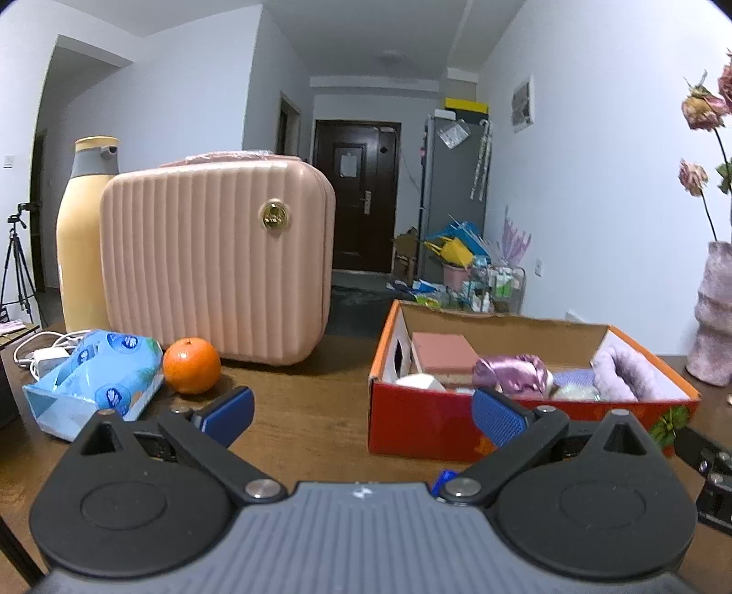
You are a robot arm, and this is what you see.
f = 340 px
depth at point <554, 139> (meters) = 1.43
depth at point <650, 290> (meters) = 0.79
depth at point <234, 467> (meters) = 0.07
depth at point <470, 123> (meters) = 2.61
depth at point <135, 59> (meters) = 2.05
